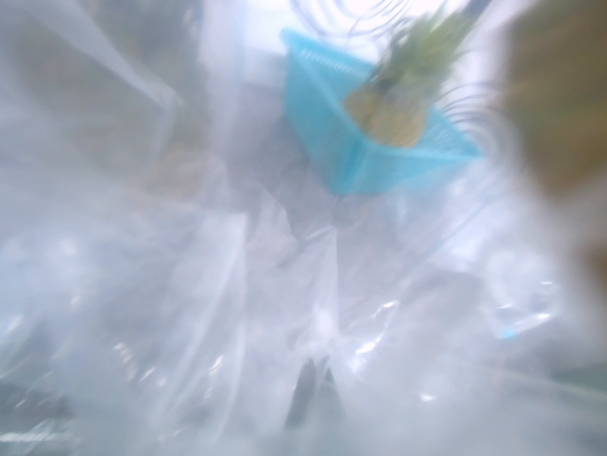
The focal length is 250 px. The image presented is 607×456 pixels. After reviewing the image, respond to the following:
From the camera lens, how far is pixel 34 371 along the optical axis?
0.149m

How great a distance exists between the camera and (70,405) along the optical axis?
0.485 feet

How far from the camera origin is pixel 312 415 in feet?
0.221

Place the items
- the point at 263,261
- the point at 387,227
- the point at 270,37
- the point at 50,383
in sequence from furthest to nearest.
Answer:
the point at 270,37
the point at 387,227
the point at 263,261
the point at 50,383

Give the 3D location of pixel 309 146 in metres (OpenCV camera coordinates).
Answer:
(0.010, -0.117, 0.390)

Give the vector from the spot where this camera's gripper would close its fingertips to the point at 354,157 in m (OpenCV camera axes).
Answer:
(0.057, -0.130, 0.207)

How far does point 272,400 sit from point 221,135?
0.292 m

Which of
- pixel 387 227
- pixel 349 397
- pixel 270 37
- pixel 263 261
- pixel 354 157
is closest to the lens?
pixel 349 397

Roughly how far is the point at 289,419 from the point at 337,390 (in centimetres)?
4.8

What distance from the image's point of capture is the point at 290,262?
271 millimetres

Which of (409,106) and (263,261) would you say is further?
(409,106)

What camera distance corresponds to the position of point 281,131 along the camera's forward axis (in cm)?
41.2

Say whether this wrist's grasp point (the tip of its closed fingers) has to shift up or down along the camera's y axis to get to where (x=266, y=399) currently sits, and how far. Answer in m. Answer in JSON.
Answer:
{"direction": "down", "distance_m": 0.070}

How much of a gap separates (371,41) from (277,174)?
0.405m

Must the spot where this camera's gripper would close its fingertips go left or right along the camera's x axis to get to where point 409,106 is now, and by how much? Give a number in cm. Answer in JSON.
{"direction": "right", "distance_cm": 12.9}

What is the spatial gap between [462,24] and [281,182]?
0.275m

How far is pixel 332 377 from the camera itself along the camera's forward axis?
0.221 meters

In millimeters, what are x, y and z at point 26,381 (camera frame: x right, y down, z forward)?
(-152, 79, 146)

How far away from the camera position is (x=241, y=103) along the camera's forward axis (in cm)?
41.1

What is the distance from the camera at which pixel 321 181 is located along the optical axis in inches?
14.94

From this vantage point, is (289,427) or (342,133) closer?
(289,427)

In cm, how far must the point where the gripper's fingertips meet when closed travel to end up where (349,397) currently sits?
15.5

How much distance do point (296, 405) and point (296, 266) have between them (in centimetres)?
11.7

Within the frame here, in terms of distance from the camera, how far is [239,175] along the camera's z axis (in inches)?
12.33

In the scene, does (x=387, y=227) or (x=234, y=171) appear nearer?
(x=234, y=171)

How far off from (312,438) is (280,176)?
0.306 meters

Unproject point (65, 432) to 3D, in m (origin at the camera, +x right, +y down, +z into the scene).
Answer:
(-0.128, 0.103, 0.141)
